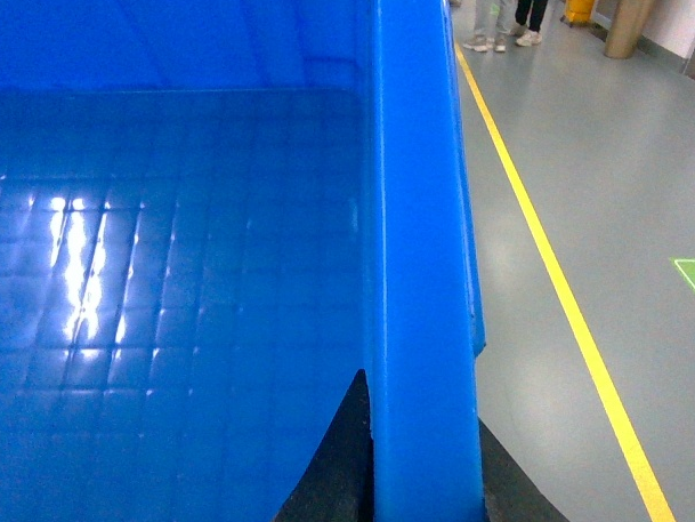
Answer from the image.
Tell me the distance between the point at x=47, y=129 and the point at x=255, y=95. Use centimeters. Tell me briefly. About 13.5cm, straight-line.
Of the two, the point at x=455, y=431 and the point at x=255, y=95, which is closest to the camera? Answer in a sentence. That's the point at x=455, y=431.
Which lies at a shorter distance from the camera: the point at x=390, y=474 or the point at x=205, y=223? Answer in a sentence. It looks like the point at x=390, y=474 is nearer.
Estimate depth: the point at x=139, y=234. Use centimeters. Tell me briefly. 26.2cm, roughly.
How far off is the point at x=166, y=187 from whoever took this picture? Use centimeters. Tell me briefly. Maybe 27.4cm.
